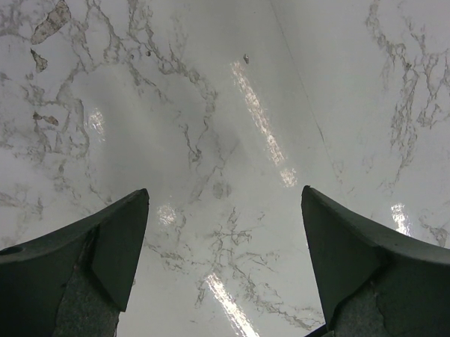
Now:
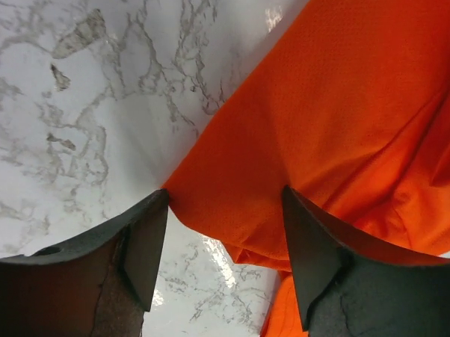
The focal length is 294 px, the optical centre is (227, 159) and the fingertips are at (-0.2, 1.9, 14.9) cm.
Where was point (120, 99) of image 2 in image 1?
[91, 72]
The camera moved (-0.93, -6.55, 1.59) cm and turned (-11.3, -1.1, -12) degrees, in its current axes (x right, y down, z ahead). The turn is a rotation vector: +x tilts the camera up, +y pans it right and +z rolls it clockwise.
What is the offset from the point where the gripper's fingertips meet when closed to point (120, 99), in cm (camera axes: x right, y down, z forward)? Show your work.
Same point in image 1: (91, 72)
Lens distortion: small
Without the rotation = (91, 72) rotated by (11.3, 1.1, 12) degrees = (115, -24)
Parallax in y = -24 - 99 = -123 px
Pixels from centre = -24 - 159 = -183 px
Depth = (focal length * move down - pixels from centre * move ahead) / parallax = (294 * (-6.55) - (-183) * 1.59) / (-123) = (-1925.7 - (-290.97)) / (-123) = -1634.73 / (-123) = 13.3 cm
Right of the camera = (x - centre x) * depth / focal length = (120 - 227) * 13.3 / 294 = -4.8 cm
Down from the camera = (y - centre y) * depth / focal length = (99 - 159) * 13.3 / 294 = -2.7 cm
From the fingertips = (right, down, depth) - fingertips = (-4.8, -2.7, 13.3) - (-0.2, 1.9, 14.9) = (-4.6, -4.6, -1.6) cm
Would closing now pinch that exact spot? no
